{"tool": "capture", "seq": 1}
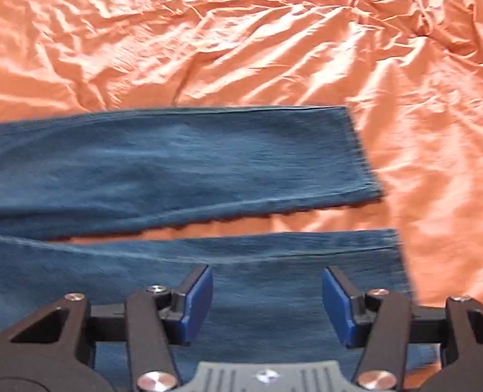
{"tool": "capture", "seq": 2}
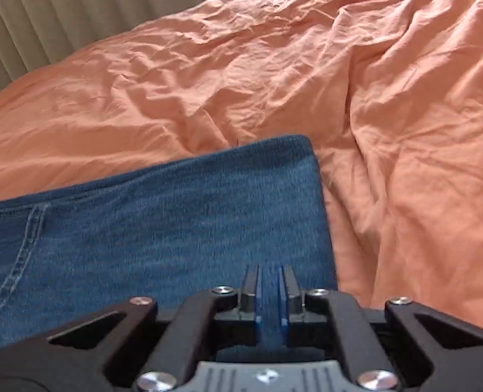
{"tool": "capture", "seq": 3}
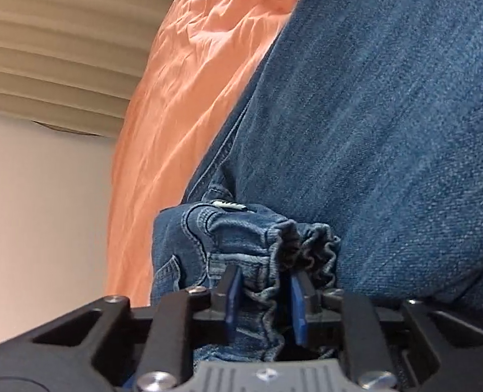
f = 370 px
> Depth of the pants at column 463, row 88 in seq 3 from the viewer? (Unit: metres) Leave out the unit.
0.105
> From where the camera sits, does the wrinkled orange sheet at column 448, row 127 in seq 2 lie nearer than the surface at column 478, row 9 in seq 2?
yes
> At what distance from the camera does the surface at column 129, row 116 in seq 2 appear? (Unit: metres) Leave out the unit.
0.454
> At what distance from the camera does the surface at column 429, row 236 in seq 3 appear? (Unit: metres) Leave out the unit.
0.109
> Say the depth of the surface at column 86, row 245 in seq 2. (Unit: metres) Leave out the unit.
0.294
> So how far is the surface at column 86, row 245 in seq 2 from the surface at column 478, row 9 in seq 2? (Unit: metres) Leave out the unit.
0.550
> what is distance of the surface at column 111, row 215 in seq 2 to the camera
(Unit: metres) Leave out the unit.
0.312
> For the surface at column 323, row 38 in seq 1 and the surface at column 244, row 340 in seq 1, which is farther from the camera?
surface at column 323, row 38 in seq 1
